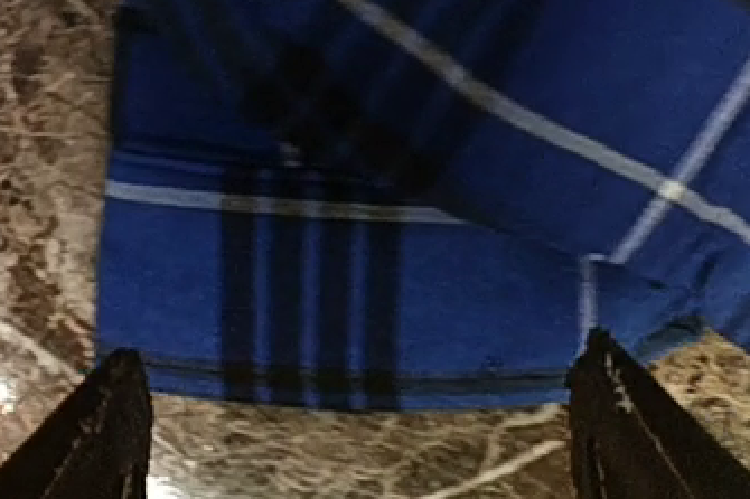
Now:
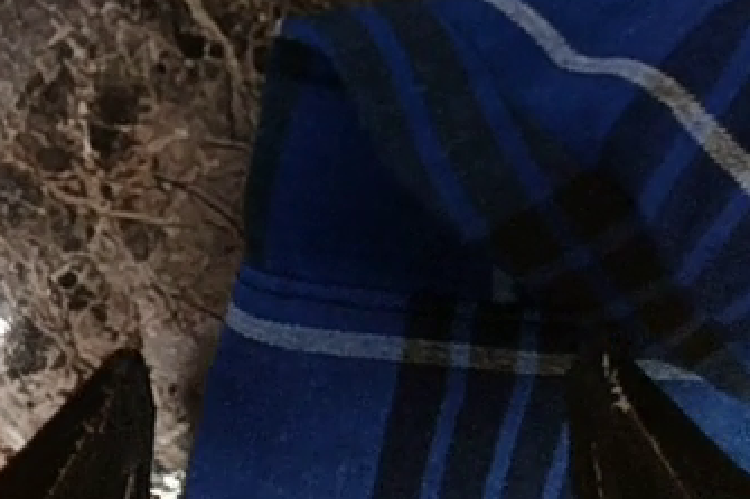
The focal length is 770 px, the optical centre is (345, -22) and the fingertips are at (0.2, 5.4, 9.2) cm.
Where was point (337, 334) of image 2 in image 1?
[176, 190]
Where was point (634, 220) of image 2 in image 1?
[328, 75]
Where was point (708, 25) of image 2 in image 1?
out of view
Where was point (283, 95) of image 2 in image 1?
[126, 42]
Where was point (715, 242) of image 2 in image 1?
[381, 85]
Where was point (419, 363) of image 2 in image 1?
[234, 211]
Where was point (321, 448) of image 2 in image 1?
[178, 279]
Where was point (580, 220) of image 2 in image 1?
[296, 80]
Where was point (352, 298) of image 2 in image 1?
[185, 168]
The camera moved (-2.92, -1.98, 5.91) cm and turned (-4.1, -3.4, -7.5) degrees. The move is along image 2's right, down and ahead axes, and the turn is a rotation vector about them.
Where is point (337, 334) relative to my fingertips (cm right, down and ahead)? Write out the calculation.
In image 1: (176, 190)
Lens distortion: large, but it has little effect on this depth
Without the rotation = (176, 190) rotated by (4.1, 3.4, 7.5) degrees = (204, 110)
Disparity in y = 110 - 334 = -224 px
Pixels from centre = 110 - (-22) = 132 px
Depth = (focal length * move down - pixels from centre * move ahead) / disparity = (770 * (-1.98) - 132 * 5.91) / (-224) = (-1524.6 - 780.12) / (-224) = -2304.72 / (-224) = 10.3 cm
Right of the camera: about -0.1 cm
Down from the camera: about 5.1 cm
Offset = (right, down, depth) - fingertips = (-0.1, 5.1, 10.3) - (0.2, 5.4, 9.2) = (-0.3, -0.3, 1.1) cm
Between the fingers? maybe
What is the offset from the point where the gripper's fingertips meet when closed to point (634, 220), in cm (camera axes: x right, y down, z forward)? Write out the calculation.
In image 1: (328, 75)
Lens distortion: too large to triangulate
Estimated depth: about 8.3 cm
Right of the camera: about 3.4 cm
Down from the camera: about 2.8 cm
Offset = (right, down, depth) - fingertips = (3.4, 2.8, 8.3) - (0.2, 5.4, 9.2) = (3.2, -2.6, -0.9) cm
Between the fingers? no
